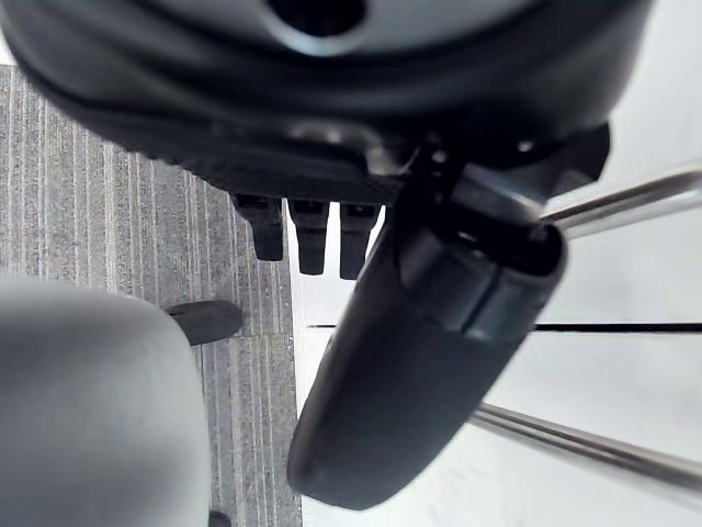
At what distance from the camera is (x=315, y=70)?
0.146 feet

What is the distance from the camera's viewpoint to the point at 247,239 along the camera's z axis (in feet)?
2.13

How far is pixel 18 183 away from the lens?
0.54 meters

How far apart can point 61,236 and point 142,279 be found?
13.7cm

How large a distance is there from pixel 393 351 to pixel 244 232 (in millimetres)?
645

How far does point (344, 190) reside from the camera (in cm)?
7.1

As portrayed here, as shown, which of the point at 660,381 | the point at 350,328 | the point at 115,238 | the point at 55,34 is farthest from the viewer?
the point at 115,238

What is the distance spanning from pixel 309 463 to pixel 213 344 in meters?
0.58

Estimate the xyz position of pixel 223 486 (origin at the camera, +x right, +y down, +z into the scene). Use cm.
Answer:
(-25.1, 36.8, 58.3)

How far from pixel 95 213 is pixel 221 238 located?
200 millimetres

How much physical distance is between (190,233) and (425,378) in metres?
0.66

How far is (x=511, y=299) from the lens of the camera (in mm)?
53

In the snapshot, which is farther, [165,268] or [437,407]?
[165,268]

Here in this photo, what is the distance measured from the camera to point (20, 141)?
0.54m

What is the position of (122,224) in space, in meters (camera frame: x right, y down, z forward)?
(-0.427, -0.090, 0.583)

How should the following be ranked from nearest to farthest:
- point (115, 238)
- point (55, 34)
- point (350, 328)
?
point (55, 34) < point (350, 328) < point (115, 238)

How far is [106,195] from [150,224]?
8.2 centimetres

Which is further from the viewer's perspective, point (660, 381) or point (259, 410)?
point (259, 410)

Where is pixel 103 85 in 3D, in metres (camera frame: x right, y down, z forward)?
(-0.036, -0.026, 0.046)

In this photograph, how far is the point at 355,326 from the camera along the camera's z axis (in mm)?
64

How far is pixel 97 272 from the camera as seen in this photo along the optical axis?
0.56 m

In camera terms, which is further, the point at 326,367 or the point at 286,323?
the point at 286,323

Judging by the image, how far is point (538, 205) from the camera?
5.4cm
